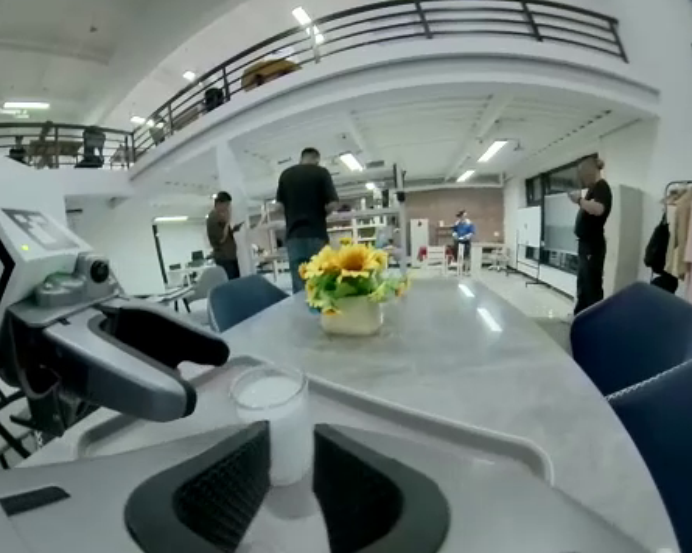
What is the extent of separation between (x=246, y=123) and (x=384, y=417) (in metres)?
3.261

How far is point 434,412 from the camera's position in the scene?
0.755ft

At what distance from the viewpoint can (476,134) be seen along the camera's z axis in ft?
11.722

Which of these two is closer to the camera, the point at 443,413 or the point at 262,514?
the point at 262,514

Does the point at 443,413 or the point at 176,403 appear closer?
the point at 176,403

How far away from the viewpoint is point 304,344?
0.419 metres

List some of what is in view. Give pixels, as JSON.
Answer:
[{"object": "cup", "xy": [271, 420]}]

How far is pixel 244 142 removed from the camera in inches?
109.93

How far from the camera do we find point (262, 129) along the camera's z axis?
2565 mm

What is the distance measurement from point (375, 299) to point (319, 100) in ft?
8.925

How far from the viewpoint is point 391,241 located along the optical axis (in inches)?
114.59

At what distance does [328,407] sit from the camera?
22.2 centimetres

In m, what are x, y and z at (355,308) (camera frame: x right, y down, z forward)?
(0.018, 0.058, 0.432)

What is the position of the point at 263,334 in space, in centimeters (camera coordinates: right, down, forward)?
(-17.7, 12.6, 47.5)

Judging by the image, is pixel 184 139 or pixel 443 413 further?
pixel 184 139

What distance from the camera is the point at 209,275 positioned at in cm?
182.7

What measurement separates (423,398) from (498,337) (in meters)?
0.234

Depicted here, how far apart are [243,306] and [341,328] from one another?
42.6 cm
